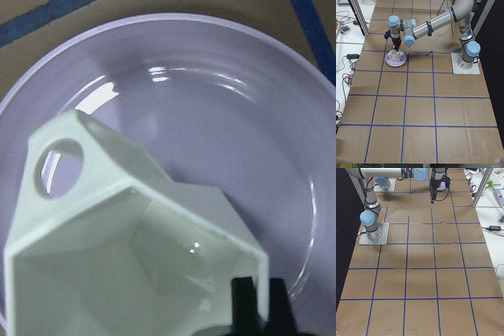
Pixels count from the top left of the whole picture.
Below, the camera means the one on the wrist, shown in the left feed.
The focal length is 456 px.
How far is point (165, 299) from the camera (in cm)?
22.0
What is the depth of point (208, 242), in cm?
22.6
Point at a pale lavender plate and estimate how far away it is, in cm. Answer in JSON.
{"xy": [305, 147], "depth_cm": 22.8}
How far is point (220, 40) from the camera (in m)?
0.214
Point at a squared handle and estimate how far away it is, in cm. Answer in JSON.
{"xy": [58, 166], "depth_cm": 22.9}
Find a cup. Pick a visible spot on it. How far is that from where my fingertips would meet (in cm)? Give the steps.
Where the fingertips would meet: pixel (262, 301), depth ≈ 16.0 cm
Cup: pixel (126, 234), depth ≈ 21.9 cm
Forward = object depth − fingertip depth = 21.9 − 16.0 = 5.9 cm
Right of the fingertips ≈ -6.1 cm
Down from the fingertips ≈ -1.1 cm
Distance = √(forward² + right² + down²) = √(5.9² + (-6.1)² + (-1.1)²) = 8.6 cm
